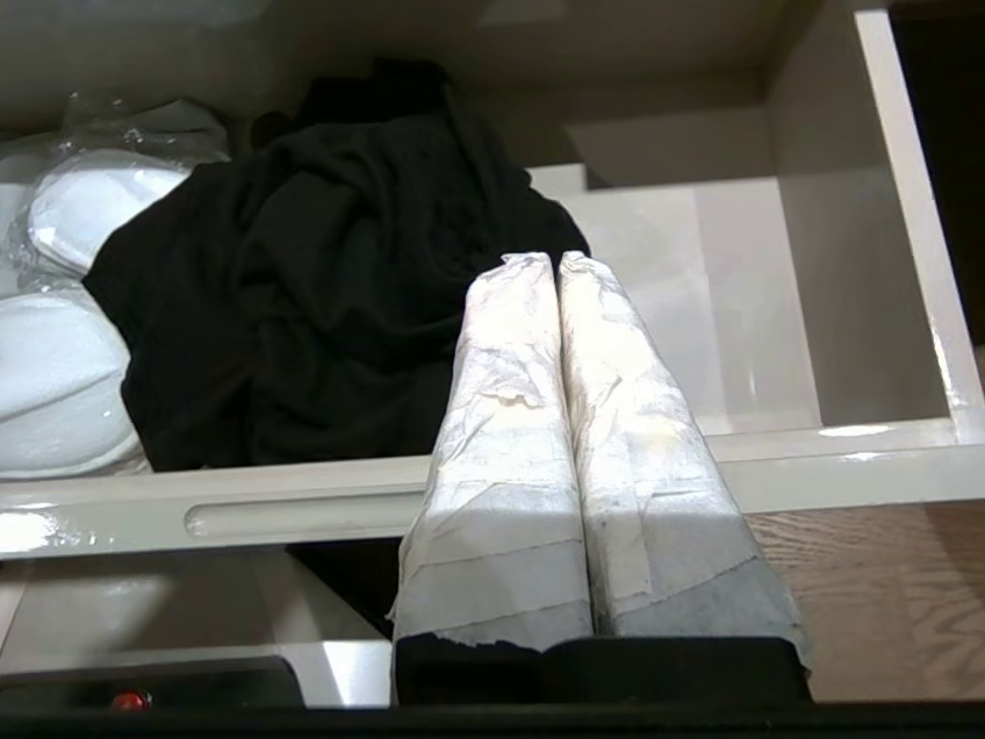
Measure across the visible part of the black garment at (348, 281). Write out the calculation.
True size ≈ 25.8 cm
Endpoints: (140, 443), (509, 158)
Apparent size = sqrt((509 - 140)^2 + (443 - 158)^2) = 466 px
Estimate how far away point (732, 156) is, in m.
0.512
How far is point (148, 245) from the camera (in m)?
0.422
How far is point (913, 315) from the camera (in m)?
0.339
